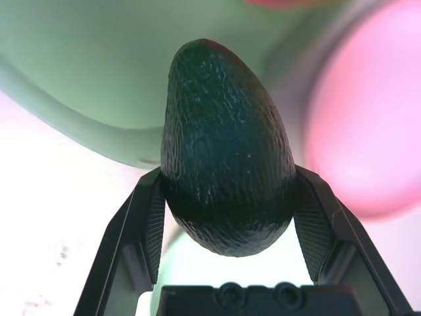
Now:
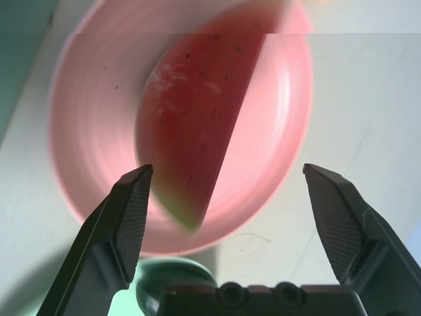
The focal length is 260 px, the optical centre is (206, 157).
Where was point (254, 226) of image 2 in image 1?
[393, 226]
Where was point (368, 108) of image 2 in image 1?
out of view
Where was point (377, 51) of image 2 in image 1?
out of view
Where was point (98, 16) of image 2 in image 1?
[366, 13]
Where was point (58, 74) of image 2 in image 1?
[329, 42]
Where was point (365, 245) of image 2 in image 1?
on the gripper
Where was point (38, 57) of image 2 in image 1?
[326, 28]
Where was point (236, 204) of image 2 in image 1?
[392, 191]
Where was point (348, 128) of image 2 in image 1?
out of view
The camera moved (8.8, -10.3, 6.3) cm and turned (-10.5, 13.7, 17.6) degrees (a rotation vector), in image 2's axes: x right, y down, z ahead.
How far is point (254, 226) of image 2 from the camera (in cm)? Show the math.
Match in image 1: (393, 226)
Lens distortion: small
With the camera's turn undone = (393, 226) rotated by (10.5, -13.7, -17.6) degrees = (314, 130)
Shift in y = 130 − 226 = -96 px
Pixels from centre = 130 − 157 = -27 px
Depth = (focal length × move down − pixels from centre × move ahead) / shift = (260 × (-10.3) − (-27) × 6.3) / (-96) = (-2678 − (-170.1)) / (-96) = -2507.9 / (-96) = 26.1 cm
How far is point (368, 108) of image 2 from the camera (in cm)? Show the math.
Match in image 1: out of view, so can't triangulate
Estimated depth ≈ 29.3 cm
